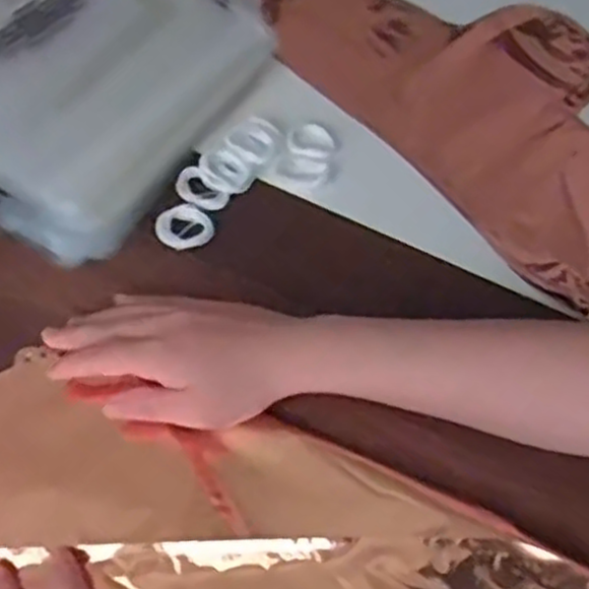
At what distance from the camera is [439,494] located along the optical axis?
0.402 m

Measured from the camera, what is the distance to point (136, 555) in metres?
0.402

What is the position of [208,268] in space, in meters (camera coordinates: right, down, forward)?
(-0.053, -0.016, 0.501)

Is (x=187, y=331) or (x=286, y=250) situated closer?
(x=187, y=331)

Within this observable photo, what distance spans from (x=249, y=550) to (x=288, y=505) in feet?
0.099

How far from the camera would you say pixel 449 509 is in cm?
39.4

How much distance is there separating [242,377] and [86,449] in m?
0.099

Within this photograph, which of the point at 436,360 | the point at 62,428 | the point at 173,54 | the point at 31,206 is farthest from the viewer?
the point at 173,54

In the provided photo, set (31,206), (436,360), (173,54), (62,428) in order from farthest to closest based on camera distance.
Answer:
1. (173,54)
2. (31,206)
3. (62,428)
4. (436,360)

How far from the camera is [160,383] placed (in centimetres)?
41.5

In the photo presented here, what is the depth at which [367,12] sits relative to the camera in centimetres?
62.0

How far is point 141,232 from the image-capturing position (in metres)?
0.516

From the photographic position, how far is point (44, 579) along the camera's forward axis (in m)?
0.397

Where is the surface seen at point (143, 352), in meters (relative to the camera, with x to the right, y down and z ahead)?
(-0.079, 0.032, 0.419)

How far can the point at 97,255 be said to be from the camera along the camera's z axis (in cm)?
50.7

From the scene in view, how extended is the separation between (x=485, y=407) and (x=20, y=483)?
25.2 cm

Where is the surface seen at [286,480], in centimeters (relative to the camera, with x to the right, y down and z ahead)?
(-0.3, 10.0, 41.0)

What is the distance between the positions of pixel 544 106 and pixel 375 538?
0.347 metres

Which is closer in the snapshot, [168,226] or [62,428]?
[62,428]

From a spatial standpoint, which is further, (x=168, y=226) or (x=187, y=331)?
(x=168, y=226)

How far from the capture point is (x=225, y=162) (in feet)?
1.736

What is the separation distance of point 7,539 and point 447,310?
277 millimetres

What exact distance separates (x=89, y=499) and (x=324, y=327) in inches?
6.12
